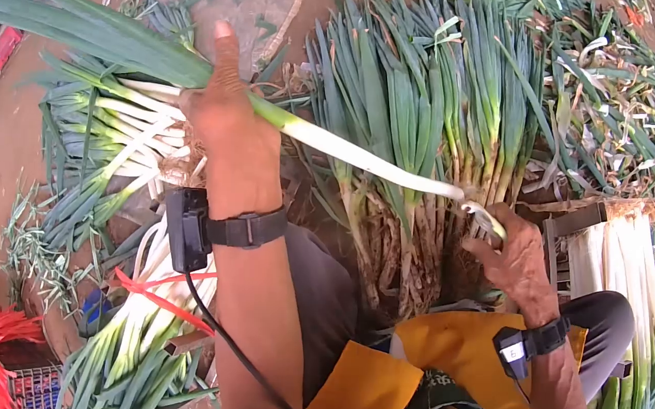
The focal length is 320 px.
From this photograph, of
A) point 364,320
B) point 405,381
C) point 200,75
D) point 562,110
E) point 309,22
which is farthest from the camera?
point 309,22

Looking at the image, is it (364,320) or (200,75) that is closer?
(200,75)

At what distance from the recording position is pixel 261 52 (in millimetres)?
937

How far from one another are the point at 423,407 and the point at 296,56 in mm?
966

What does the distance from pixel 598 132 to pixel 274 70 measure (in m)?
1.084

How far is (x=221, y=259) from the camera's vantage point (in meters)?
0.238

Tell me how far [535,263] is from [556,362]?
4.97 inches

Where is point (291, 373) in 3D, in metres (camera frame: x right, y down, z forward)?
(-0.032, 0.153, 0.258)

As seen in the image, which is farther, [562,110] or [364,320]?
[562,110]

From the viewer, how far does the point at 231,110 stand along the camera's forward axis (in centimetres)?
21.3

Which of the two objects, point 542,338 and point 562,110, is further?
point 562,110

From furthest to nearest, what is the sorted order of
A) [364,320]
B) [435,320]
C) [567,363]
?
[364,320], [435,320], [567,363]

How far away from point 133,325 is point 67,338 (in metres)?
0.706

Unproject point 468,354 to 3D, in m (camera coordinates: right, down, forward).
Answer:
(0.248, 0.259, 0.472)

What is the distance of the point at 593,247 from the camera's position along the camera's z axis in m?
0.462

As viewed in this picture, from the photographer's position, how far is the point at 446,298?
729mm

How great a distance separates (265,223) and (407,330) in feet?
1.187

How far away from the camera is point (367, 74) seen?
732 millimetres

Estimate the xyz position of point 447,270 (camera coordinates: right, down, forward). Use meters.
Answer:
(0.292, 0.159, 0.724)

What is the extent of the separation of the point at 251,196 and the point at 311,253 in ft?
0.373

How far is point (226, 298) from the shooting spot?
241mm

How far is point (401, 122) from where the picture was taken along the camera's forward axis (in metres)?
0.666

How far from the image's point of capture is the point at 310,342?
0.301 metres
